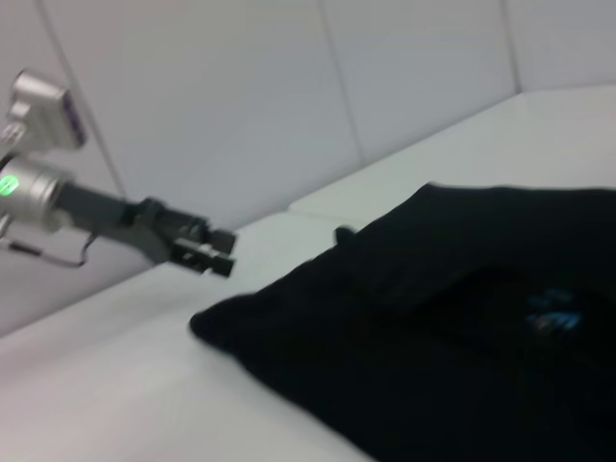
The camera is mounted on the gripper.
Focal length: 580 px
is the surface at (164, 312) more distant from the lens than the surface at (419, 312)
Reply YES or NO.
YES

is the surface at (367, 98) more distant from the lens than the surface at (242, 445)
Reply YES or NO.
YES

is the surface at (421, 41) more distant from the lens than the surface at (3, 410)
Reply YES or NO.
YES

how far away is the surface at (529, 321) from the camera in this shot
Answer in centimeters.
Around 41.6 cm.

